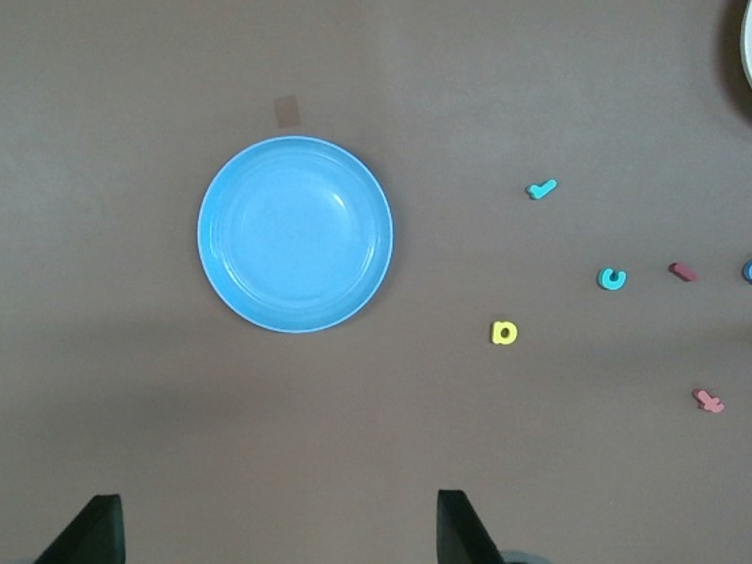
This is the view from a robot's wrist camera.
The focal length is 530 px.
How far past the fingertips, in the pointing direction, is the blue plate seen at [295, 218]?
15.7 inches.
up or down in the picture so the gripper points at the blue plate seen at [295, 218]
Up.
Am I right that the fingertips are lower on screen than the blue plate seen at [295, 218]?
Yes.
